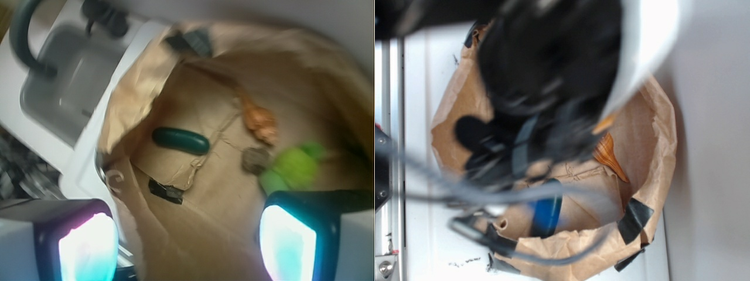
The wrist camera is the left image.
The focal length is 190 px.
Input: Say how far the shell at pixel (259, 120) is from the small grey-brown rock at pixel (256, 160). (in cm) Round it. Just the number.
Output: 4
Input: closest to cam between the small grey-brown rock at pixel (256, 160) and the grey sink at pixel (65, 76)?
Output: small grey-brown rock
Input: Find the depth of the spot at pixel (45, 192). (in cm) Round it. Just the number.
Output: 29
Input: Range to the shell at pixel (259, 120) in cm? Round it. Just the number.
Output: 22
Input: Please compute the straight-line distance between the grey sink at pixel (65, 76) and the spot at pixel (126, 228). (in cm) Round it. Just the number.
Output: 30
Input: Find the depth of the spot at pixel (188, 50). (in cm) Round it. Just the number.
Output: 14
Input: From this vantage point, how far off is the spot at pixel (234, 227) in cm? Round it. Just the number.
Output: 24
Input: Camera distance of the spot at pixel (168, 42) in cm? Round it. Just the number.
Output: 14
